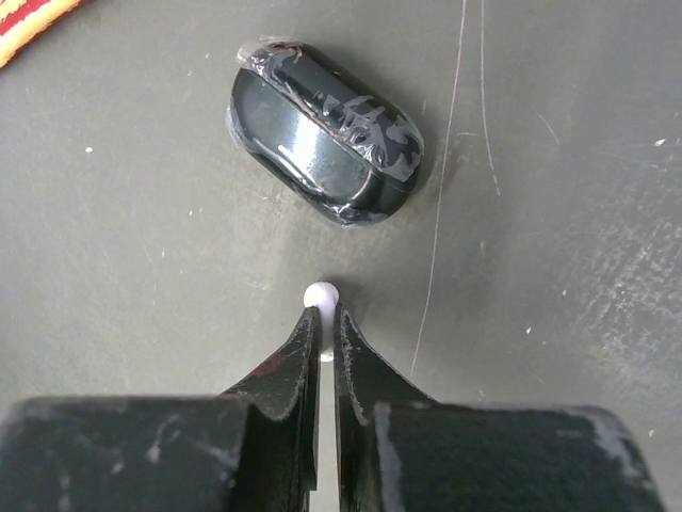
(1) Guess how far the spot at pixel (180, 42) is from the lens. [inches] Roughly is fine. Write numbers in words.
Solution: Six inches.
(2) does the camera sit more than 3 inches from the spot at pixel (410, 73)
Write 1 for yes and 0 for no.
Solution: 1
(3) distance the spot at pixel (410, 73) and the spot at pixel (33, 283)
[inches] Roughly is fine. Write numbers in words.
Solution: Nine inches.
